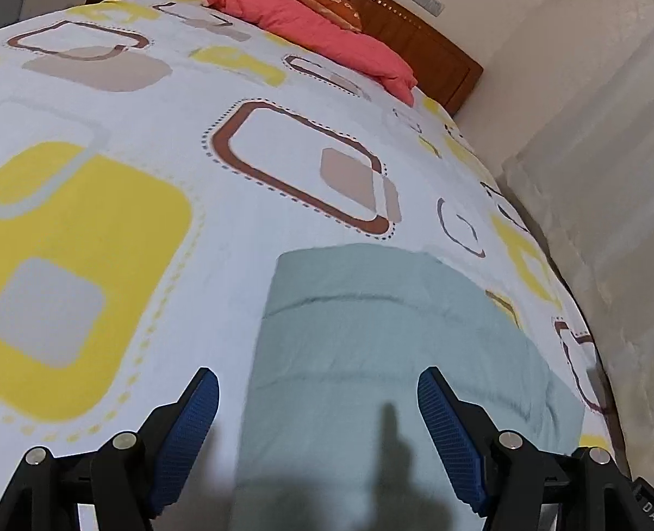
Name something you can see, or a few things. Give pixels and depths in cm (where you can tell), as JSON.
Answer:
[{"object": "wooden headboard", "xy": [374, 8], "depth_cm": 129.5}, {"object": "pale mint-green padded fabric garment", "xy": [374, 373]}, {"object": "coral-pink pillow", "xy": [319, 30], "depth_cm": 102.2}]

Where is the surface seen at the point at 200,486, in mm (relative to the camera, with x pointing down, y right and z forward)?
(112, -65, 136)

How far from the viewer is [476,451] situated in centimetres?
6.9

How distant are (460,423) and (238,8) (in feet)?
4.395

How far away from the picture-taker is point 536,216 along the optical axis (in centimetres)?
88.8

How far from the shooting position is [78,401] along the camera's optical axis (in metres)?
0.126

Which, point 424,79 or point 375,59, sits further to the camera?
point 424,79

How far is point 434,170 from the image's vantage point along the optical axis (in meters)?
0.709

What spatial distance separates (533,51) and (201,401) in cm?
182.4

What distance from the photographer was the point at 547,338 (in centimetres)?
49.5

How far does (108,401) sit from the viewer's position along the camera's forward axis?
13.7 cm

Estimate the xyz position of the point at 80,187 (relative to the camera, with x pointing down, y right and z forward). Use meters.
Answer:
(-0.064, -0.188, 0.202)

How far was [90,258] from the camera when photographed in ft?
0.585

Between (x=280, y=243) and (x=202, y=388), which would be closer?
(x=202, y=388)

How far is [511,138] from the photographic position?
115.2 cm

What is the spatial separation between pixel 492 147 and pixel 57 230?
1.485 m

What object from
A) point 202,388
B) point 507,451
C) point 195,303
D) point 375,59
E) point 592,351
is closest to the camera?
point 507,451

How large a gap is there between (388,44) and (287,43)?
73.4 centimetres
